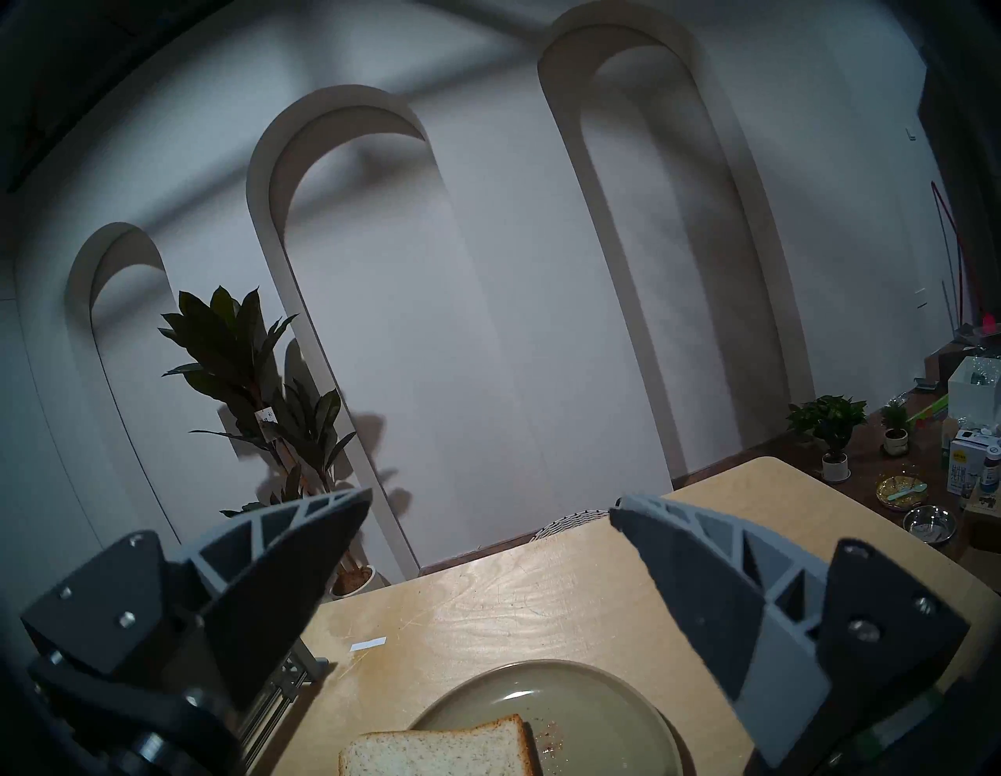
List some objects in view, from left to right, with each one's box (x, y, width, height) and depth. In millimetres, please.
1. green potted plant: [160, 286, 226, 309]; 1281 mm
2. white bread slice: [338, 714, 196, 62]; 212 mm
3. green ceramic plate: [411, 660, 271, 116]; 230 mm
4. green potted plant: [788, 395, 78, 88]; 1340 mm

